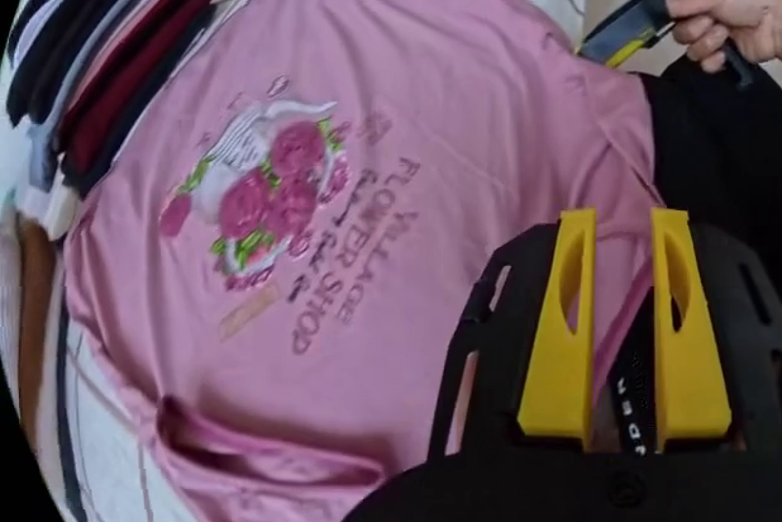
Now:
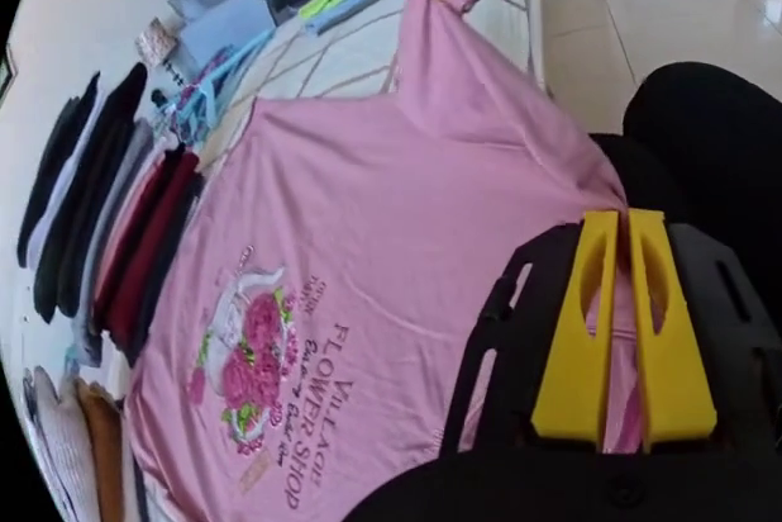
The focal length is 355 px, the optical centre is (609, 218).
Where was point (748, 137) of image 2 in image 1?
[770, 117]
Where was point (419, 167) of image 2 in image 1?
[506, 50]
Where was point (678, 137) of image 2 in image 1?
[718, 101]
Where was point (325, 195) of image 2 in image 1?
[397, 46]
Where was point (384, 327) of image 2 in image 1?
[461, 171]
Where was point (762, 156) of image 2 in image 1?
[778, 134]
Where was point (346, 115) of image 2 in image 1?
out of view
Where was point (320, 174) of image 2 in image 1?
[390, 27]
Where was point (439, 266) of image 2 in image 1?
[521, 134]
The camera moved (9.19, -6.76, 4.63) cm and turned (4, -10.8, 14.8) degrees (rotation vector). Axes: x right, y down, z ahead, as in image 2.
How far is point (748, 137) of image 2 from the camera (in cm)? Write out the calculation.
Match in image 1: (770, 117)
Lens distortion: too large to triangulate
Depth ≈ 28.4 cm
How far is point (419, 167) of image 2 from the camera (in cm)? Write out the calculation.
Match in image 1: (506, 50)
Lens distortion: too large to triangulate
Depth ≈ 27.6 cm
